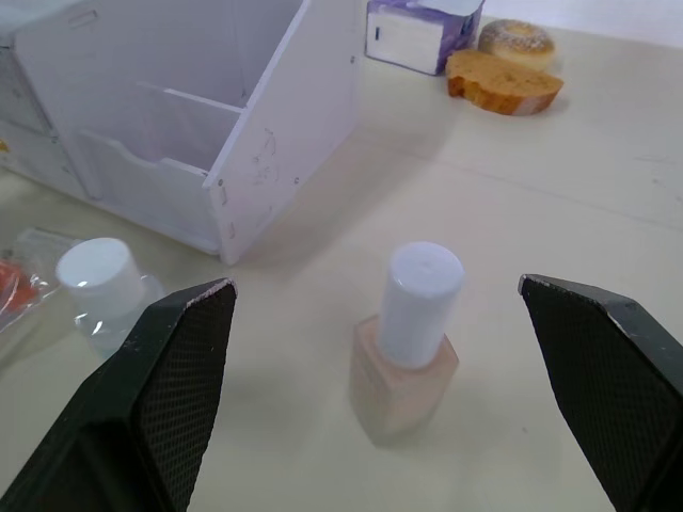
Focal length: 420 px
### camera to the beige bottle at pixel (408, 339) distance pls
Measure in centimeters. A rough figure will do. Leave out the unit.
14

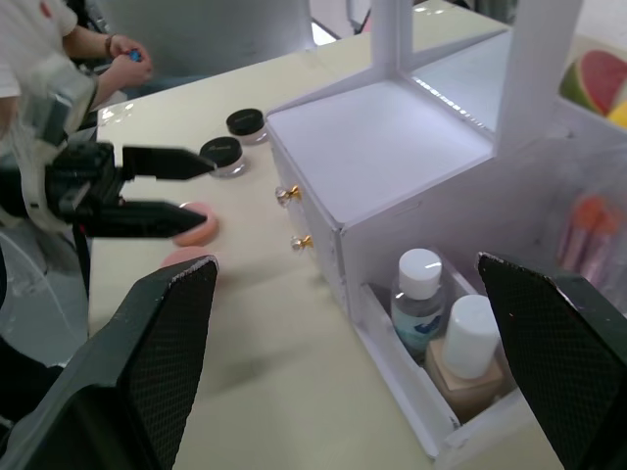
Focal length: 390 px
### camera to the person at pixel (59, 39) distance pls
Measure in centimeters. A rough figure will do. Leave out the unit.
64

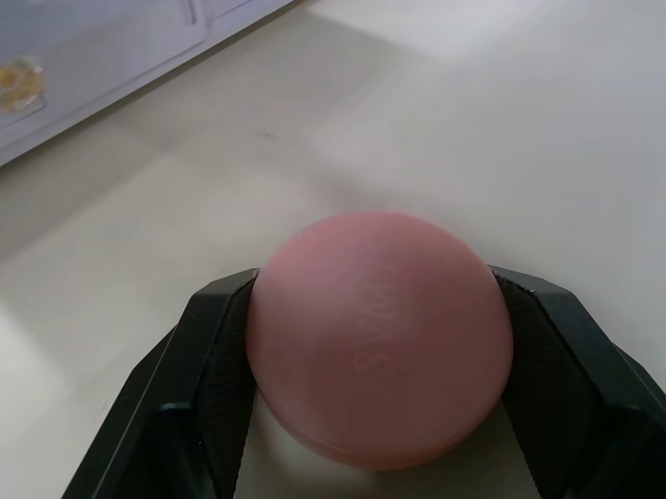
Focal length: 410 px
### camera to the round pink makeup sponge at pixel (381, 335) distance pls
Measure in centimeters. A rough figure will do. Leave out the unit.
7

